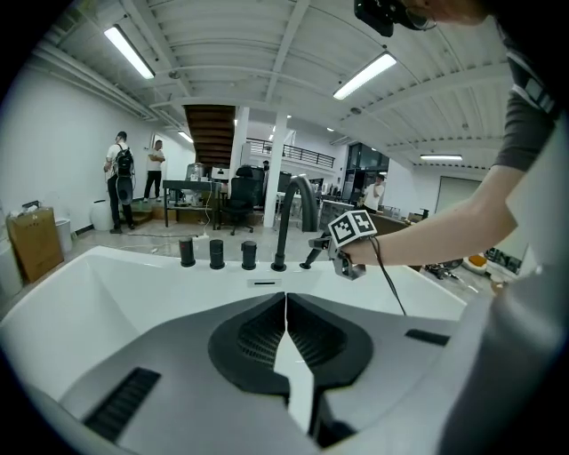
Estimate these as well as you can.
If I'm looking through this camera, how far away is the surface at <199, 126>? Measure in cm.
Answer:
~276.2 cm
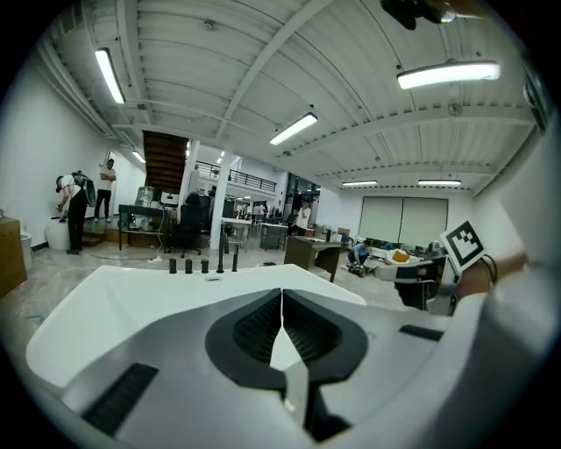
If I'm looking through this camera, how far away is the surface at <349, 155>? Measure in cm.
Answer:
~308.5 cm
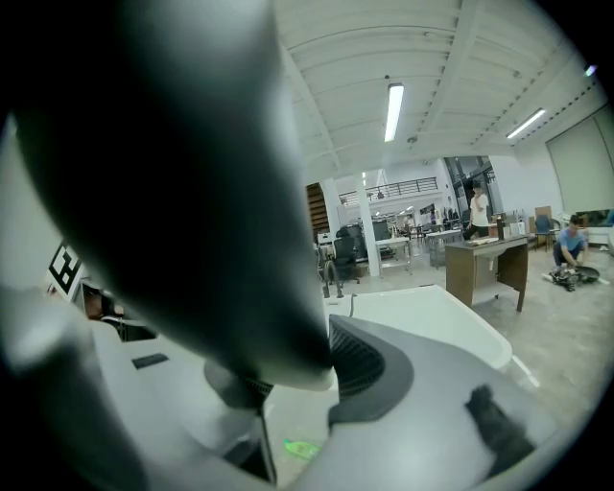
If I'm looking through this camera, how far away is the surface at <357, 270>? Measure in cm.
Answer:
~352.6 cm
